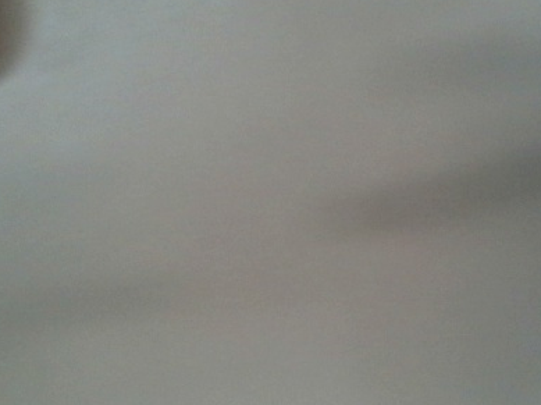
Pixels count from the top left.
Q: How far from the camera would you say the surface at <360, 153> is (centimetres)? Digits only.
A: 39.4
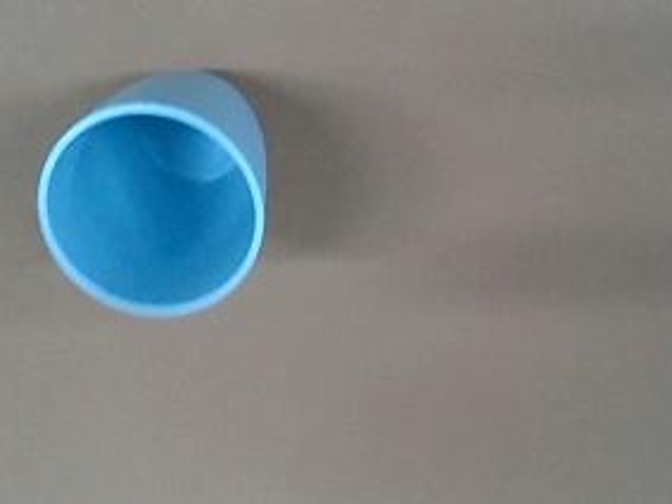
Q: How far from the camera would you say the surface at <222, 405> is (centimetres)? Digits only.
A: 47.2
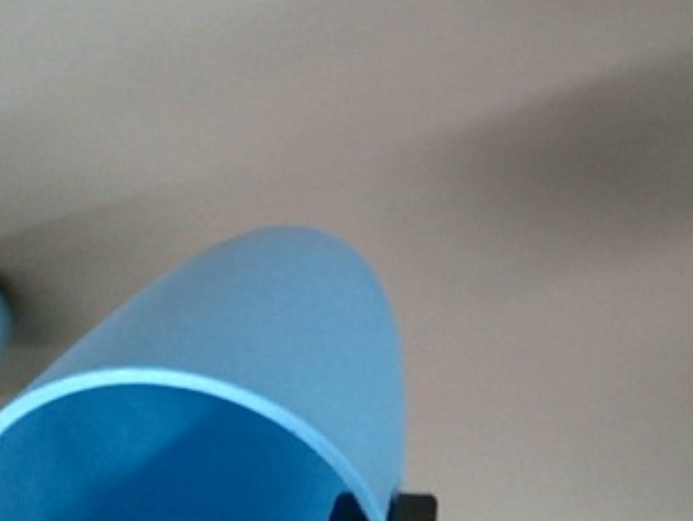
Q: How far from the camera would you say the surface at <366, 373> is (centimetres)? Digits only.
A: 16.6
